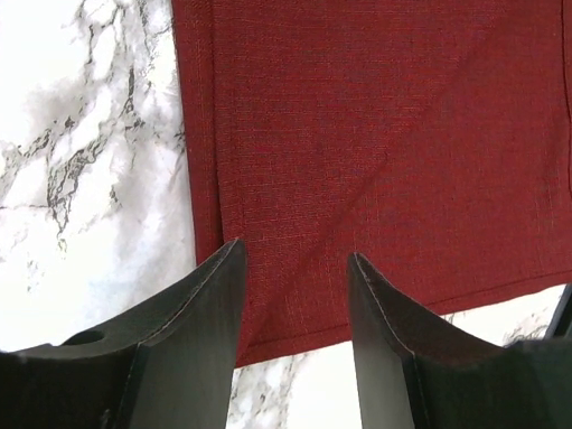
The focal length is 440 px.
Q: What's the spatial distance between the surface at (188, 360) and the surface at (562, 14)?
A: About 30.5 cm
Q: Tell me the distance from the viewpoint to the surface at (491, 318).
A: About 27.7 cm
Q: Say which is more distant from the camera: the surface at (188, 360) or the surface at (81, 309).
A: The surface at (81, 309)
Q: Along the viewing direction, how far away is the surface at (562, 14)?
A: About 26.3 cm
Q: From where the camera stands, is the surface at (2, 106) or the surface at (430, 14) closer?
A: The surface at (2, 106)
